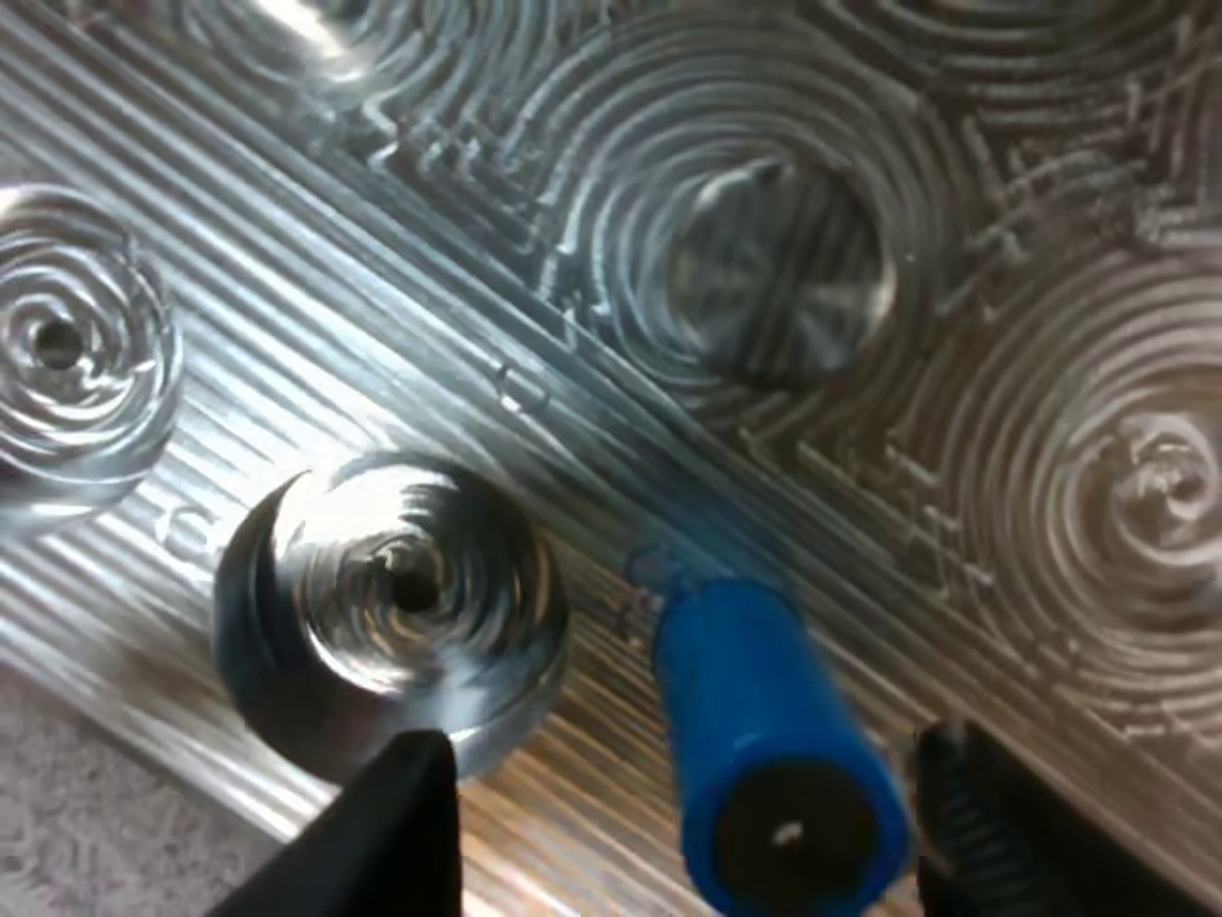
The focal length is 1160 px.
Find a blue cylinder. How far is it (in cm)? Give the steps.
Position in the image: (791, 803)
Edges: (675, 765), (864, 737)
Span in the image = √((864 − 675)² + (765 − 737)²) = 191 px
True span ≈ 1.6 cm
Depth = focal length × true span ÷ span in the image = 1160 × 1.6 ÷ 191 = 9.7 cm
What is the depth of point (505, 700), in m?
0.143
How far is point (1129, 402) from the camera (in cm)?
13.6
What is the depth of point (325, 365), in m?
0.132
